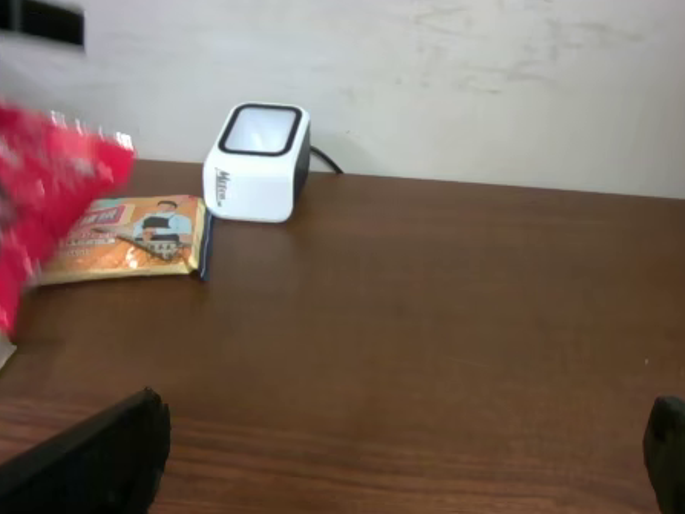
Could you work out how far sideways the hand must move to line up with the red snack bag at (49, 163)?
left by 224 mm

Is the red snack bag still farther away than 100 mm along the line the tool tip is pointing? Answer yes or no.
yes

